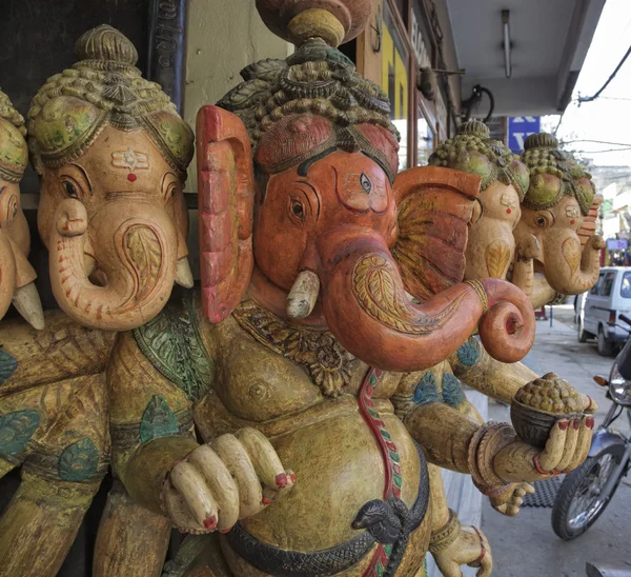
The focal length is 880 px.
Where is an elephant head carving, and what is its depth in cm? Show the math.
Position in the image: (339, 218)
Edges: (219, 104), (512, 360)
Size in the image = √((512 - 219)² + (360 - 104)²) = 389 px
Real size ≈ 61.4 cm
Depth = focal length · real size / size in the image = 880 · 61.4 / 389 = 138.9 cm
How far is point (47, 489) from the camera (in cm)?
143.6
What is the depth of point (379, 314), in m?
1.274
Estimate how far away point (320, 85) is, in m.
1.397
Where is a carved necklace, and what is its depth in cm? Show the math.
Position in the image: (299, 346)
Edges: (237, 306), (349, 379)
Size in the image = √((349 - 237)² + (379 - 306)²) = 134 px
Real size ≈ 22.2 cm
Depth = focal length · real size / size in the image = 880 · 22.2 / 134 = 145.8 cm
